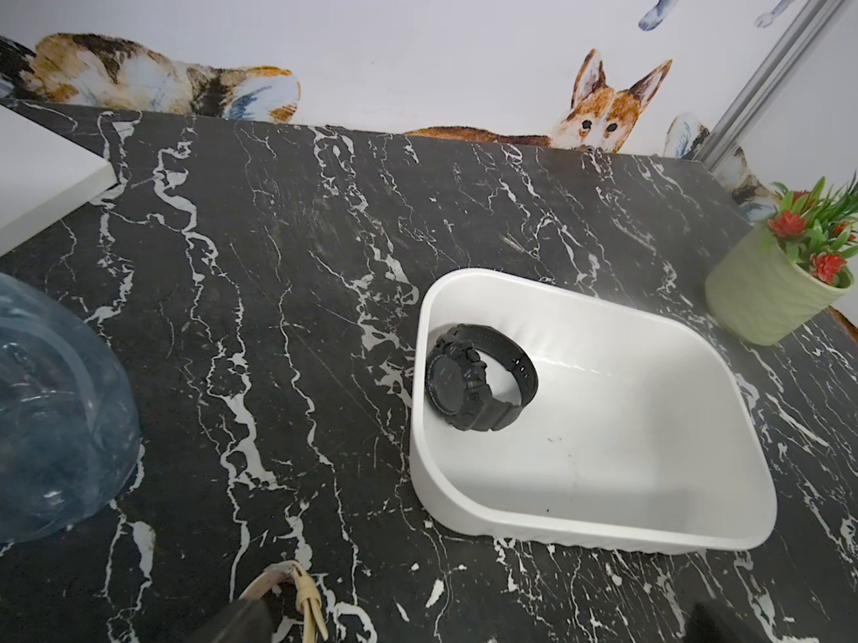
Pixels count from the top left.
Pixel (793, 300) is 6.9 cm above the table.
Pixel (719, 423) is 4.4 cm above the table.
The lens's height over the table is 26.4 cm.
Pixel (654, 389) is 2.0 cm above the table.
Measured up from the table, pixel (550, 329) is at 3.5 cm.
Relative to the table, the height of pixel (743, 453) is 5.3 cm.
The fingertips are 16.3 cm off the table.
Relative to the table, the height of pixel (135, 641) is 0.0 cm.
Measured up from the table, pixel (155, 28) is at 4.4 cm.
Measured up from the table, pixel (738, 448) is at 5.1 cm.
